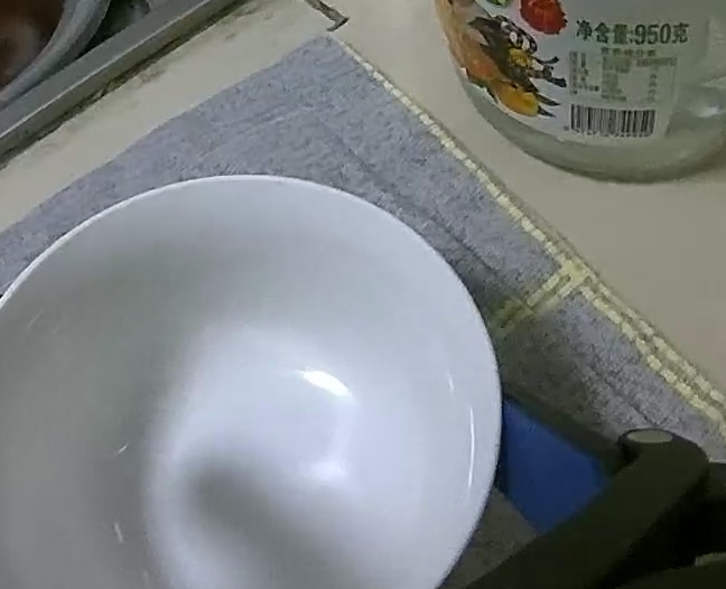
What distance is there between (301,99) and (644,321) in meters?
0.124

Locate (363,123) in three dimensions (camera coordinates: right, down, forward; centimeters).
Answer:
(0.1, -5.0, 24.4)

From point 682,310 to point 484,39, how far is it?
84 millimetres

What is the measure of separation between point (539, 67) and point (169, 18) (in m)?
0.147

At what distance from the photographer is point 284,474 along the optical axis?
17.1 cm

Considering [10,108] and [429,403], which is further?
[10,108]

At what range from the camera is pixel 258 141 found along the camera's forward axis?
24.6cm

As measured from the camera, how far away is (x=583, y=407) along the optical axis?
191 mm

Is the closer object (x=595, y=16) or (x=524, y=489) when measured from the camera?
(x=524, y=489)

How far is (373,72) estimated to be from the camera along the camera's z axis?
0.255 m

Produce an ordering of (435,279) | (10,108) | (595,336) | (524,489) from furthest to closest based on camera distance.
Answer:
(10,108) > (595,336) > (435,279) > (524,489)

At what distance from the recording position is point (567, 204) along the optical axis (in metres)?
0.223

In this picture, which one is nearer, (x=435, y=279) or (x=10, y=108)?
(x=435, y=279)

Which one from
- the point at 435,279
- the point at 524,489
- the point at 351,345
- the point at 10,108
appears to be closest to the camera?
the point at 524,489

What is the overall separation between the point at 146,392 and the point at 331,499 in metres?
0.046

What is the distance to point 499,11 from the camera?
0.178 m

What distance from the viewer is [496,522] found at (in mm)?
172

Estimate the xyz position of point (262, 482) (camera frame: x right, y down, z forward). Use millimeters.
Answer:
(-20, 40, 172)

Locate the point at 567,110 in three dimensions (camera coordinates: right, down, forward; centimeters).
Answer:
(5.1, -4.4, 19.8)

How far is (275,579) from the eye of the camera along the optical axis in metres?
0.161

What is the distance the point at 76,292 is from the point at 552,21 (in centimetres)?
11.7

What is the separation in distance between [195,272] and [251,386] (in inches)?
1.08

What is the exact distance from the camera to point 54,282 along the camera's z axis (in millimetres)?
162
